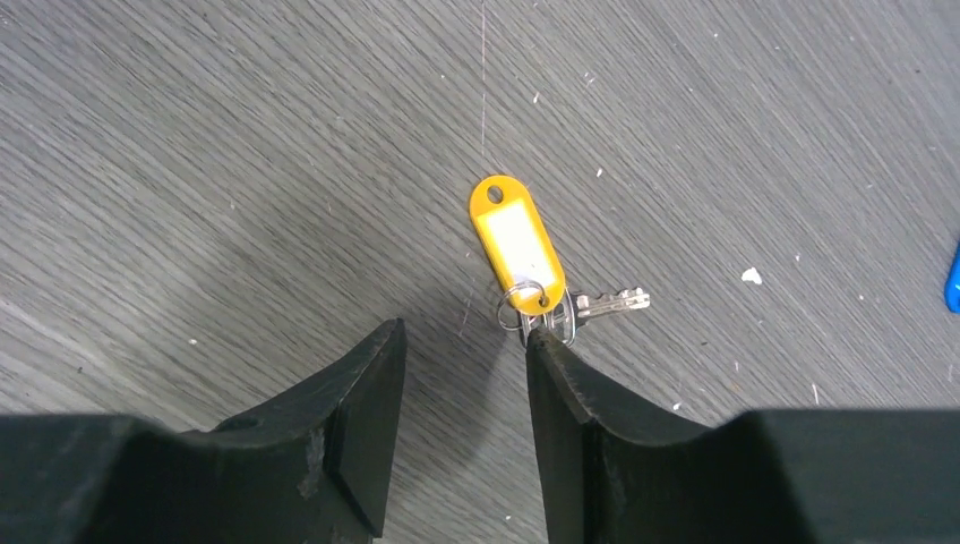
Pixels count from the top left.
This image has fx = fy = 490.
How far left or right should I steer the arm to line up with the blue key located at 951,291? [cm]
24.3 centimeters right

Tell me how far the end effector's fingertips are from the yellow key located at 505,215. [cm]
4.2 centimeters

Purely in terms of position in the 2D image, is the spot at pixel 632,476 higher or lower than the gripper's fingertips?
lower

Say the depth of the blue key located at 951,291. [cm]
24.4 centimeters

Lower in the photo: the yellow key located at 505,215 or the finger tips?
the finger tips

